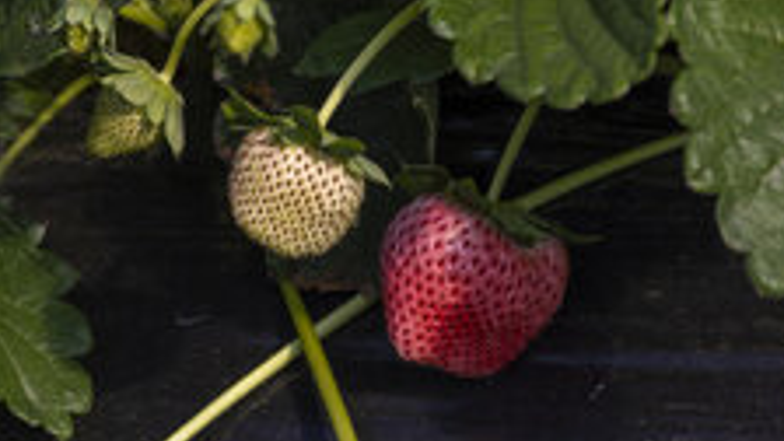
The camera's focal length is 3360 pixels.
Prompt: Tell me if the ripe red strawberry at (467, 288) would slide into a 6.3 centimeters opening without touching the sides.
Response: Yep

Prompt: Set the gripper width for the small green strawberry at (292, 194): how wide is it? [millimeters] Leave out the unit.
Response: 25

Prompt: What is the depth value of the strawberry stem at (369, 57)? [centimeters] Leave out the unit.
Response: 64.3

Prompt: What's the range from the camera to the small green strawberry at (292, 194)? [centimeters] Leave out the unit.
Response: 63.3

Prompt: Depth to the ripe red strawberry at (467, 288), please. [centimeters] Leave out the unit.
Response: 63.1

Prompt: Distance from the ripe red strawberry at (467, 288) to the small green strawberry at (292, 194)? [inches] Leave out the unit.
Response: 1.5

